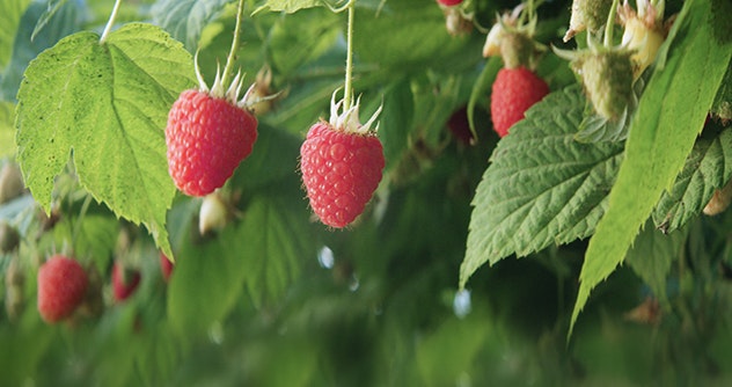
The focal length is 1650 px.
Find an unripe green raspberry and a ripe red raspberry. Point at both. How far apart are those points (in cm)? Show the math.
Unripe green raspberry: at (607, 80), depth ~ 37.2 cm
Ripe red raspberry: at (206, 140), depth ~ 42.1 cm
Difference across the image ~ 9.6 cm
Depth difference = 42.1 - 37.2 = 4.9 cm
Straight-line distance = sqrt(difference across the image**2 + depth difference**2) = sqrt(9.6**2 + 4.9**2) = 10.8 cm
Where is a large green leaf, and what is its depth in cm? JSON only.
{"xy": [104, 121], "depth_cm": 43.4}
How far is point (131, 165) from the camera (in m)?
0.442
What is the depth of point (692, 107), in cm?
36.9
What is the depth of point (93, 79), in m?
0.430
